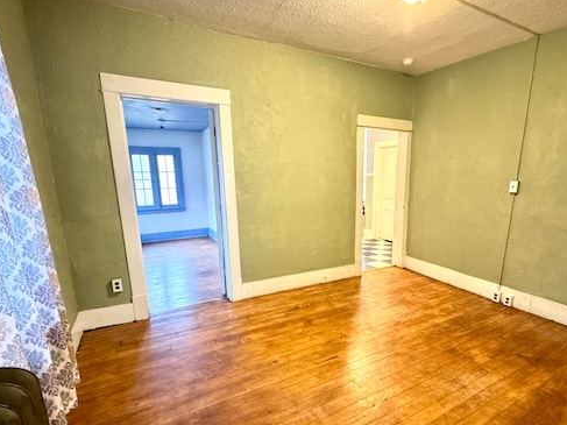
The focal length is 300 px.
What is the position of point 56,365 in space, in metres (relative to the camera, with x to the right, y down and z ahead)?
(-1.13, 0.78, 1.55)

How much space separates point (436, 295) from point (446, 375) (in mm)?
1453

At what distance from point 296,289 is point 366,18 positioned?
269cm

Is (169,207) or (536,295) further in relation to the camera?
(169,207)

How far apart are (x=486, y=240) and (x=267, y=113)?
8.81 ft

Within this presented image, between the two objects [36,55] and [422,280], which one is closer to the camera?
[36,55]

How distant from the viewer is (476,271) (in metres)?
3.10

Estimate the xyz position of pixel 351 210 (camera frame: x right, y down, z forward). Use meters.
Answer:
(0.87, -0.01, 3.65)

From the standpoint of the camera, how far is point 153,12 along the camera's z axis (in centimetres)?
264

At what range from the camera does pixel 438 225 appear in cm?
356

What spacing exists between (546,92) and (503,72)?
488 millimetres

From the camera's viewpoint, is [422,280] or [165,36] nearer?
[165,36]

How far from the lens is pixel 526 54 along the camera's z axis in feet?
8.73

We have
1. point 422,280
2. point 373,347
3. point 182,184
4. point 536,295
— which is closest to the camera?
point 373,347

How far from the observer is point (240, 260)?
315 centimetres

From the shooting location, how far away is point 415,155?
3881mm

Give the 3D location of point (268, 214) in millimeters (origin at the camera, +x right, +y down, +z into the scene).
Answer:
(-137, 44, 3237)

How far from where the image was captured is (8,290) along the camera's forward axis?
1311 mm

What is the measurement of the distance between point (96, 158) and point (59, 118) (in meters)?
0.35

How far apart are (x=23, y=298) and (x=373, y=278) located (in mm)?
3296

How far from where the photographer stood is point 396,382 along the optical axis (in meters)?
1.77

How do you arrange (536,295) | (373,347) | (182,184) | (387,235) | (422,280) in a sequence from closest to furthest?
(373,347), (536,295), (422,280), (387,235), (182,184)

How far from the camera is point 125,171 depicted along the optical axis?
2.68 meters
